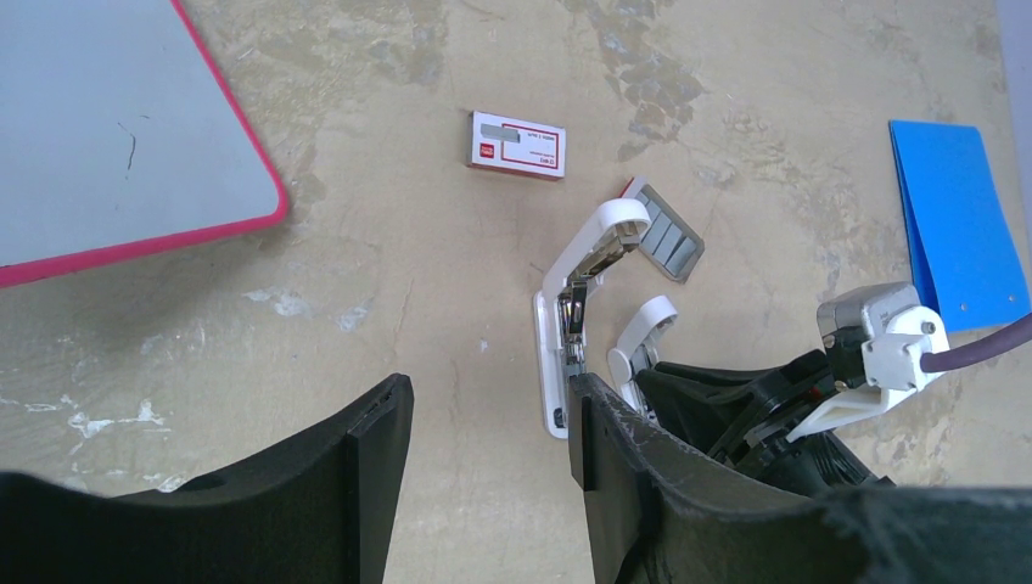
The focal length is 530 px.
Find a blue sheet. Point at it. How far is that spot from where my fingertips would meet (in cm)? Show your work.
Where the fingertips would meet: at (496, 385), depth ~ 14.8 cm
Blue sheet: at (965, 267), depth ~ 54.4 cm
Ahead = object depth - fingertip depth = 54.4 - 14.8 = 39.6 cm
Right of the fingertips ~ 47.3 cm
Down from the fingertips ~ -5.7 cm
Straight-line distance = sqrt(ahead**2 + right**2 + down**2) = sqrt(39.6**2 + 47.3**2 + (-5.7)**2) = 62.0 cm
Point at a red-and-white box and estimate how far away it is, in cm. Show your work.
Pixel: (517, 146)
Edge pixels: (472, 138), (563, 153)
Size in the image = sqrt((563 - 472)**2 + (153 - 138)**2) = 92 px
Actual size ~ 6.6 cm
Depth = focal length * actual size / size in the image = 530 * 6.6 / 92 = 38.0 cm
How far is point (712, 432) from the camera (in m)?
0.296
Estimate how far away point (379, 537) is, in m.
0.109
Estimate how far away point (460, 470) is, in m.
0.341
